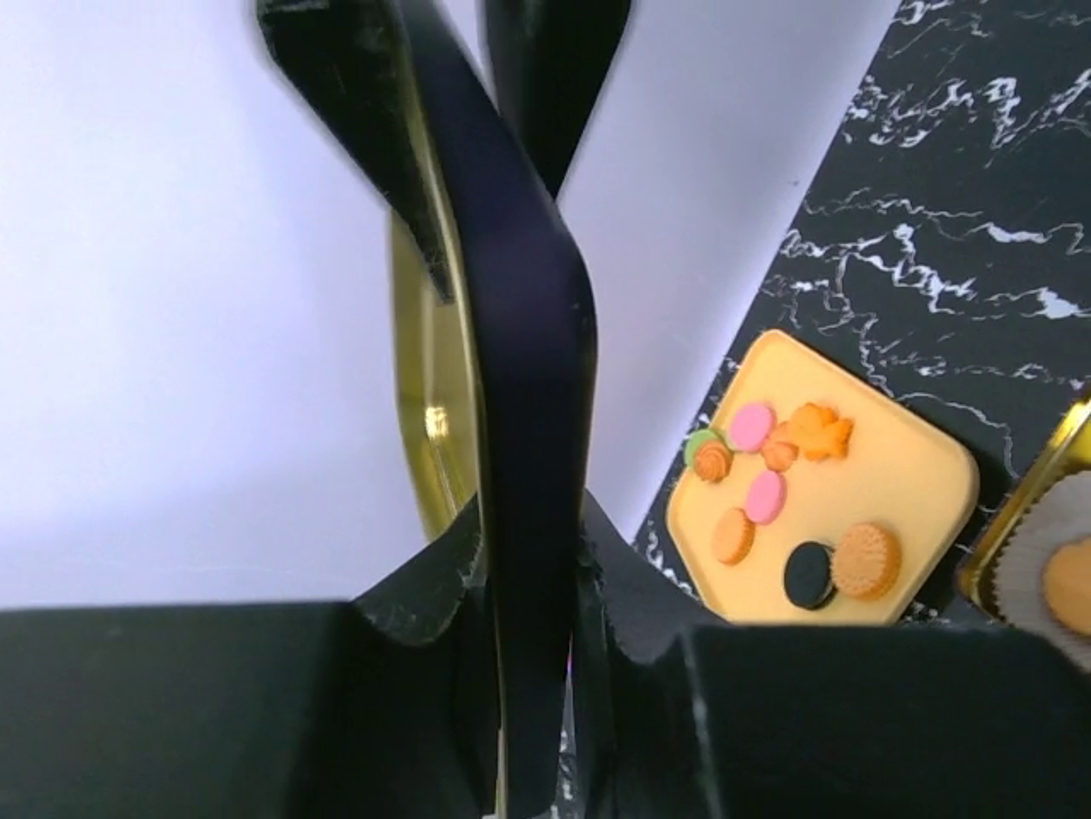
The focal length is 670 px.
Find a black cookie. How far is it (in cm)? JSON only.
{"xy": [808, 580], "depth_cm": 44.5}
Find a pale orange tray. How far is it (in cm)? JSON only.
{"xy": [907, 478], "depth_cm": 40.7}
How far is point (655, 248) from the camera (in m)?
0.695
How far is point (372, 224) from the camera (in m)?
0.643
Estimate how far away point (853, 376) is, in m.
0.498
